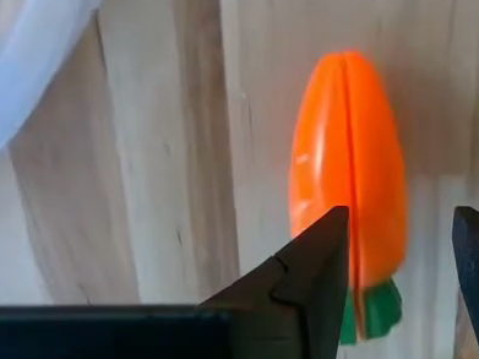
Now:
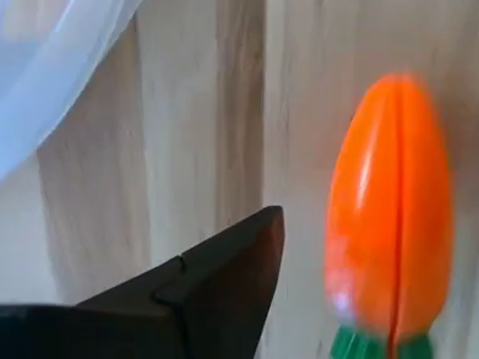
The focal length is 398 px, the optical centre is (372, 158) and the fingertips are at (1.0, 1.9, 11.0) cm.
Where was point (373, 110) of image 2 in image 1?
[323, 83]
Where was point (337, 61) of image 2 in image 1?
[290, 41]
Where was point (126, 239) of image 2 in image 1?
[107, 230]
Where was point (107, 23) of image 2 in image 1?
[66, 20]
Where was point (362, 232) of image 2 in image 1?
[321, 198]
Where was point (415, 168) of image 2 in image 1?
[364, 137]
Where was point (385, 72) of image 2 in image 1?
[333, 48]
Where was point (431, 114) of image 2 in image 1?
[378, 83]
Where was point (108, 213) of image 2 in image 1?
[87, 207]
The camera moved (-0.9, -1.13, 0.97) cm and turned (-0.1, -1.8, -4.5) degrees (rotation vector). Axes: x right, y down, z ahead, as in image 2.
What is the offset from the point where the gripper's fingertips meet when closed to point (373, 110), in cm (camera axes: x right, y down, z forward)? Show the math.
Same point in image 1: (323, 83)
Lens distortion: small
With the camera's turn undone = (323, 83) rotated by (0.1, 1.8, 4.5) degrees = (342, 79)
Parallax in x = 342 - 373 = -31 px
Pixels from centre = 342 - 372 = -30 px
Depth = (focal length · move right - pixels from centre · move ahead) / parallax = (398 · (-0.9) - (-30) · 0.97) / (-31) = (-358.2 - (-29.1)) / (-31) = -329.1 / (-31) = 10.6 cm
Right of the camera = (x - centre x) · depth / focal length = (373 - 372) · 10.6 / 398 = 0.0 cm
Down from the camera = (y - centre y) · depth / focal length = (110 - 158) · 10.6 / 398 = -1.3 cm
From the fingertips = (right, down, depth) - fingertips = (0.0, -1.3, 10.6) - (1.0, 1.9, 11.0) = (-1.0, -3.2, -0.4) cm
Would the fingertips close on that exact spot? no
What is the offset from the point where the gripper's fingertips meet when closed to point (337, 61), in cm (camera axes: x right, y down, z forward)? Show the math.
Same point in image 1: (290, 41)
Lens distortion: small
With the camera's turn undone = (290, 41) rotated by (0.1, 1.8, 4.5) degrees = (312, 35)
Parallax in y = 35 - 61 = -26 px
Pixels from centre = 35 - 158 = -123 px
Depth = (focal length · move down - pixels from centre · move ahead) / parallax = (398 · (-1.13) - (-123) · 0.97) / (-26) = (-449.74 - (-119.31)) / (-26) = -330.43 / (-26) = 12.7 cm
Right of the camera = (x - centre x) · depth / focal length = (337 - 372) · 12.7 / 398 = -1.1 cm
Down from the camera = (y - centre y) · depth / focal length = (61 - 158) · 12.7 / 398 = -3.1 cm
From the fingertips = (right, down, depth) - fingertips = (-1.1, -3.1, 12.7) - (1.0, 1.9, 11.0) = (-2.1, -5.0, 1.7) cm
Would the fingertips close on that exact spot? no
